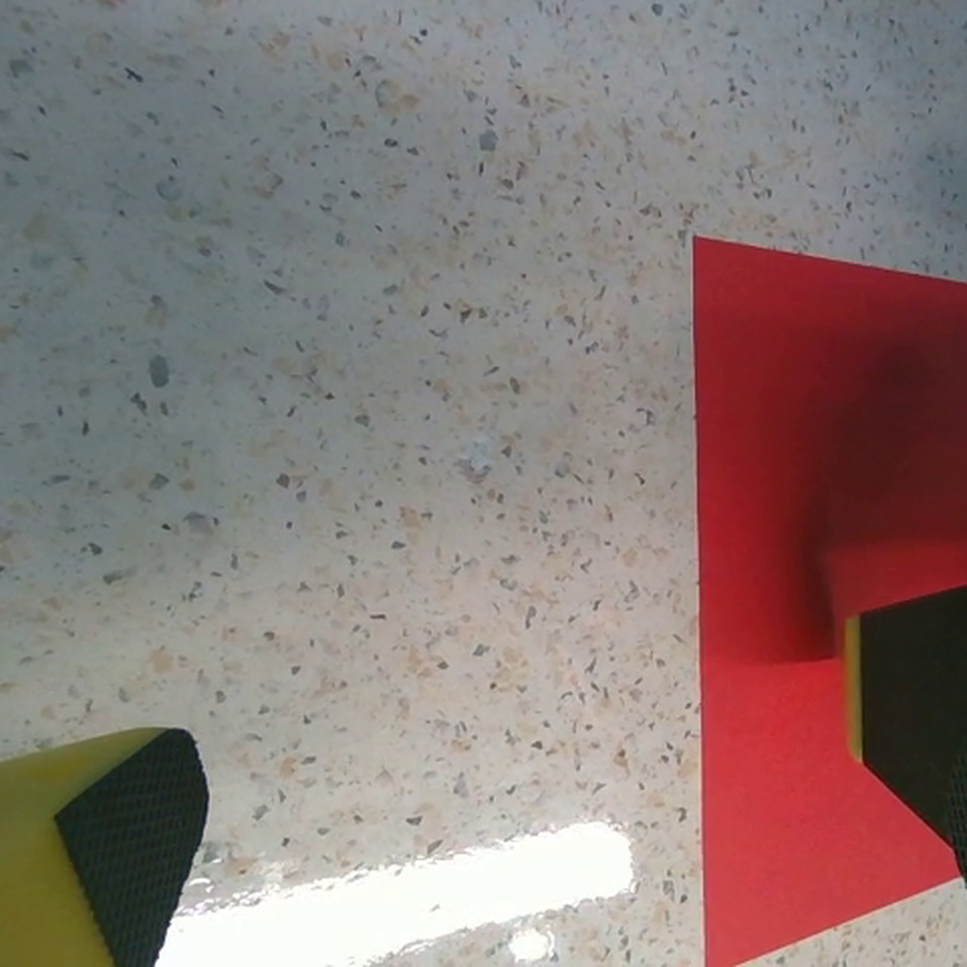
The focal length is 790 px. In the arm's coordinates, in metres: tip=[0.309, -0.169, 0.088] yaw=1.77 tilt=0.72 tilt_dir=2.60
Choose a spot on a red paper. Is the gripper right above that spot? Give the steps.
Red paper: at (901, 428)
Spot straight below the gripper: (384, 660)
Offset right in the picture ~ 0.157 m
Offset up in the picture ~ 0.056 m
Picture right, in the arm's axes = (cos(yaw), sin(yaw)) = (cos(1.77), sin(1.77)) = (-0.198, 0.980)
Picture up, in the arm's axes = (-sin(yaw), cos(yaw)) = (-0.980, -0.198)
Move = offset right * picture right + offset up * picture up = 0.157 * (-0.198, 0.980) + 0.056 * (-0.980, -0.198) = (-0.086, 0.143) m
New position = tip + move = (0.309, -0.169) + (-0.086, 0.143) = (0.223, -0.026) m
Distance to move = sqrt((-0.086)**2 + 0.143**2) = 0.167 m
Lined up (within 0.02 m)? 0.167 >= 0.02, so no
